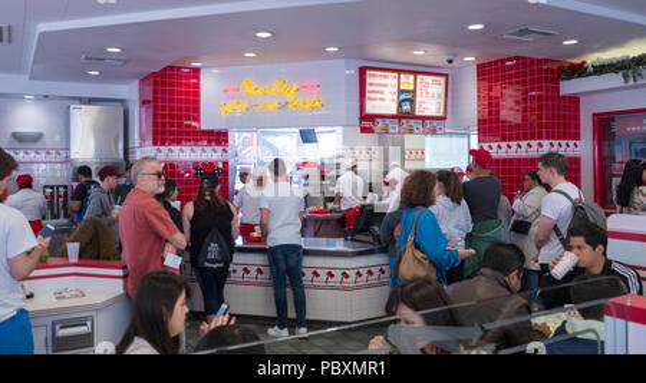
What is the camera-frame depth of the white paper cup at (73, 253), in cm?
395.2
